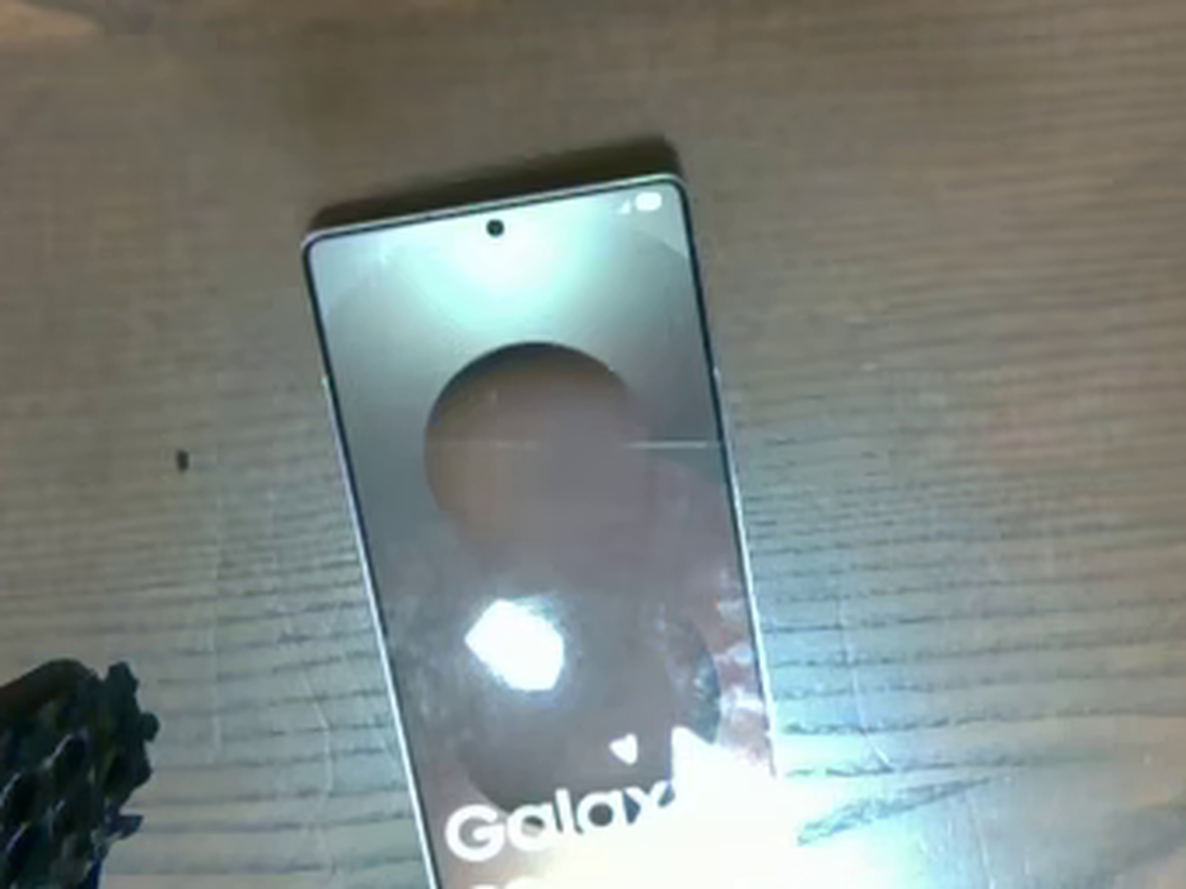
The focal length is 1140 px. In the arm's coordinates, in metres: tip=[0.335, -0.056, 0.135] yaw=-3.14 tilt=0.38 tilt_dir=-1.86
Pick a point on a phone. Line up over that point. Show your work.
Phone: pixel (512, 334)
Spot straight below the gripper: (590, 435)
Gap right in the image: about -0.016 m
Gap up in the image: about 0.021 m
Image right, in the arm's axes = (cos(yaw), sin(yaw)) = (cos(-3.14), sin(-3.14)) = (-1.000, -0.002)
Image up, in the arm's axes = (-sin(yaw), cos(yaw)) = (0.002, -1.000)
Move = gap right * image right + gap up * image up = -0.016 * (-1.000, -0.002) + 0.021 * (0.002, -1.000) = (0.016, -0.021) m
Target = tip + move = (0.335, -0.056) + (0.016, -0.021) = (0.351, -0.077) m
Distance to move = sqrt(0.016^2 + (-0.021)^2) = 0.026 m
Lined up to begin with (within 0.02 m)? 0.026 >= 0.02, so no
